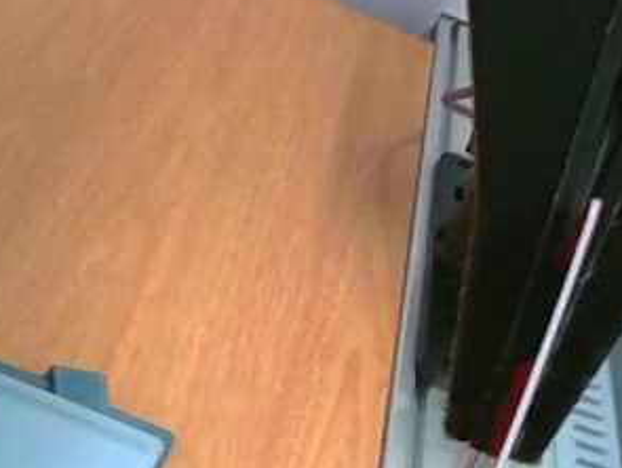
Q: How far from the camera would you say point (557, 154) is?
A. 9cm
B. 16cm
C. 29cm
A: A
Q: How far from the camera would you say point (435, 433) is?
A. 247cm
B. 74cm
C. 40cm
D. 135cm
A: C
Q: How far from the camera would you say point (110, 277) is?
A. 41cm
B. 249cm
C. 75cm
D. 136cm
A: A
